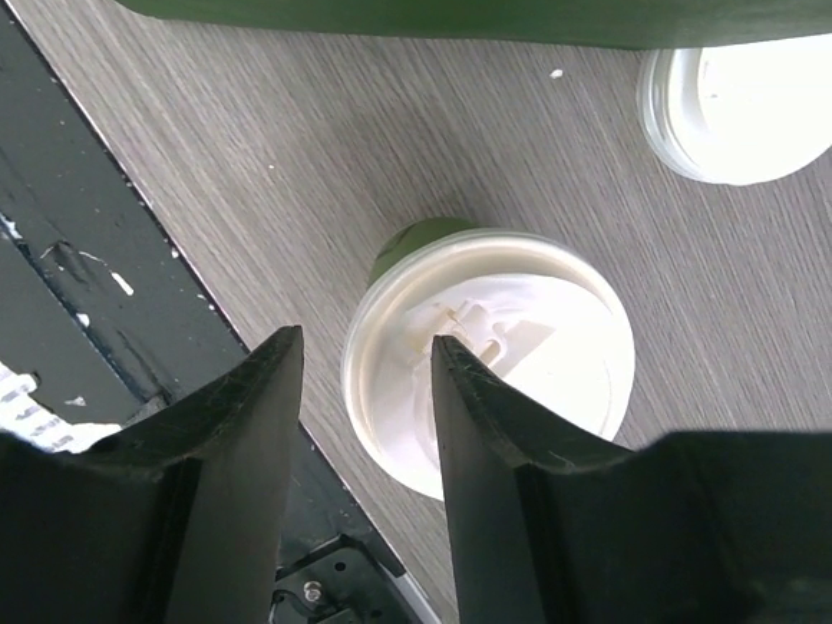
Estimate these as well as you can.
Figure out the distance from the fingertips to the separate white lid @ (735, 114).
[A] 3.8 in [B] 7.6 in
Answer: [B]
